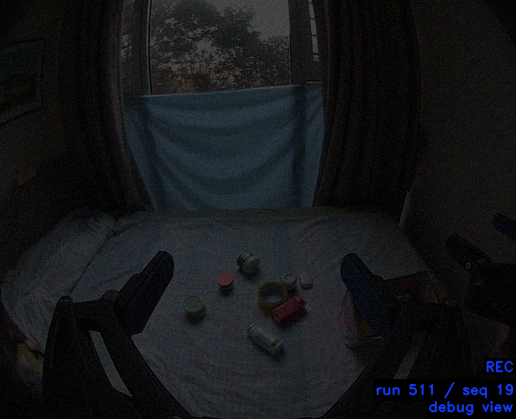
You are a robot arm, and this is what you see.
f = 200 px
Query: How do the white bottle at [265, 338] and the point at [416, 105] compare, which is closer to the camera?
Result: white bottle at [265, 338]
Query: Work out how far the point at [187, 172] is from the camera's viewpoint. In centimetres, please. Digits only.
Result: 119.1
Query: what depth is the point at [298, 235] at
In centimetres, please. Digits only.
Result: 84.4
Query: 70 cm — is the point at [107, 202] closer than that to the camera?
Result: No
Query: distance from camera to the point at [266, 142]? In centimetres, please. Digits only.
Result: 110.2
